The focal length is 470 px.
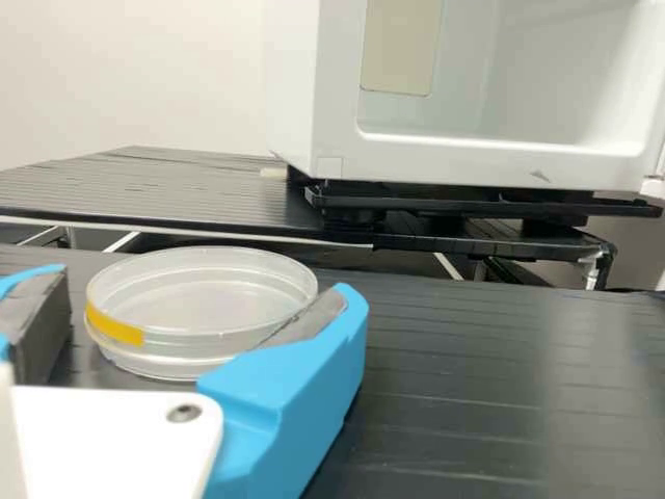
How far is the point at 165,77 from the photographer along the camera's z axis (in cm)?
80.0

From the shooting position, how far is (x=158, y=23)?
0.77 metres

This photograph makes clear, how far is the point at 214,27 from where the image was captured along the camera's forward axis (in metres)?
0.77

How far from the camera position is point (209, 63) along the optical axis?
79.1 centimetres

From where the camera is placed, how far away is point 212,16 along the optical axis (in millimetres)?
762

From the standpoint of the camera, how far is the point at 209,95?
0.81 m

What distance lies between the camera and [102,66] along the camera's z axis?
31.21 inches

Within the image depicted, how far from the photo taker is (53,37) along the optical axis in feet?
2.54
